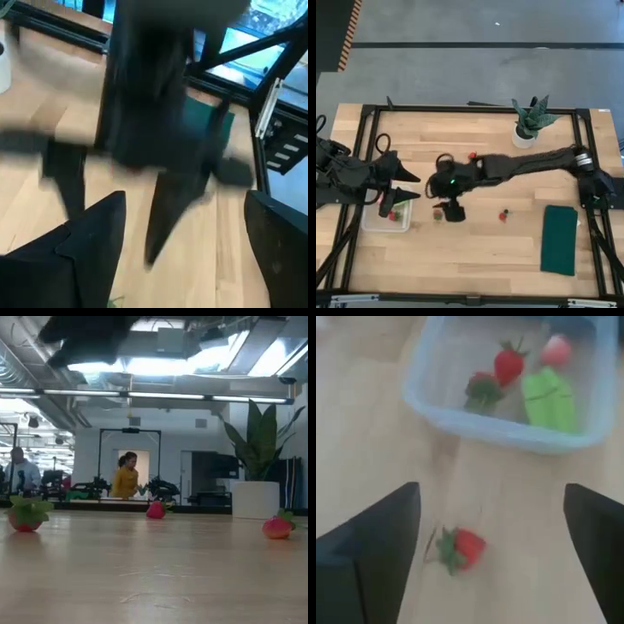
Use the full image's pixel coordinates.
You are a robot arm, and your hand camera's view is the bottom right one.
The lateral move that lines the hand up with the loose strawberry at (x=461, y=547) is 10 mm left.
